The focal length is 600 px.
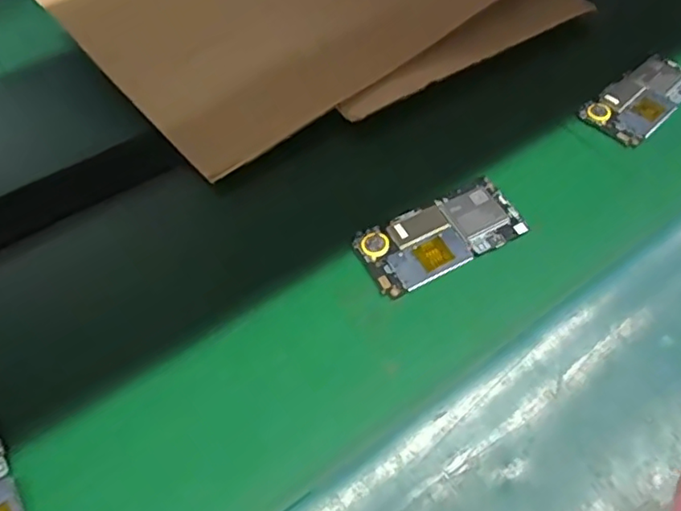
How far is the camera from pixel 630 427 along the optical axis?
350 millimetres

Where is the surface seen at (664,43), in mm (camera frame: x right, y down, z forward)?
(615, -402, 1057)

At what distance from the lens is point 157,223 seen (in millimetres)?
674

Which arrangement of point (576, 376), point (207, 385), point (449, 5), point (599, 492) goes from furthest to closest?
point (449, 5), point (207, 385), point (576, 376), point (599, 492)

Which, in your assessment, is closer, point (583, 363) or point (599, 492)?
point (599, 492)

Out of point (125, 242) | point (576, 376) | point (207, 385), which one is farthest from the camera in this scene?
point (125, 242)

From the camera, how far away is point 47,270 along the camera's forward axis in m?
0.63

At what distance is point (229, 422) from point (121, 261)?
314mm

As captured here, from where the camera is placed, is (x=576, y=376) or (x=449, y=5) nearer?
(x=576, y=376)

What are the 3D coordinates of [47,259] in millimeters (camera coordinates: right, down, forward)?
(-274, 5, 638)

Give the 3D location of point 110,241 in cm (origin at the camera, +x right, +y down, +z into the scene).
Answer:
(-22.6, -1.4, 66.2)

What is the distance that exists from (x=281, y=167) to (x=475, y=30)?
24.5cm

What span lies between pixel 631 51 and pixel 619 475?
39.89 inches

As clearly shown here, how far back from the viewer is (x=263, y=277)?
0.68 meters

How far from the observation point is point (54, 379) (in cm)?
60.5

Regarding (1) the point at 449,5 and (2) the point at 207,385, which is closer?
(2) the point at 207,385

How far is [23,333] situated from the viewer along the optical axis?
60.7 cm

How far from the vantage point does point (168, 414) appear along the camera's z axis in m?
0.40

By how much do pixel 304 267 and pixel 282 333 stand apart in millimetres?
252

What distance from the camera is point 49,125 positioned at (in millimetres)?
647

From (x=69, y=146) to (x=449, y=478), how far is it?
51.0cm

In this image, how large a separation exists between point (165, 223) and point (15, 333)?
16.8 centimetres

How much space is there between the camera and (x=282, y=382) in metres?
0.42
